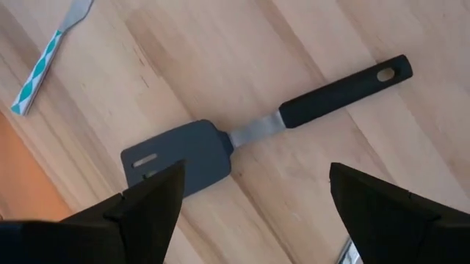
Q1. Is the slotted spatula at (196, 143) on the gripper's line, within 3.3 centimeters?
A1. no

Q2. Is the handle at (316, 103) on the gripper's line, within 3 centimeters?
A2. no

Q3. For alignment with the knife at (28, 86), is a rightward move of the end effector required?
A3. no

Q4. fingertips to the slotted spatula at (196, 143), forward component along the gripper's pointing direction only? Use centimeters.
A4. 12.5 centimeters

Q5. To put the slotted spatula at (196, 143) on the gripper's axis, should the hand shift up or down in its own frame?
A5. down

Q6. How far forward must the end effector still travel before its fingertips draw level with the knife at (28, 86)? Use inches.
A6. 7.5 inches

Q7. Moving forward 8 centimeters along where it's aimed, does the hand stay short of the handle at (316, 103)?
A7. yes

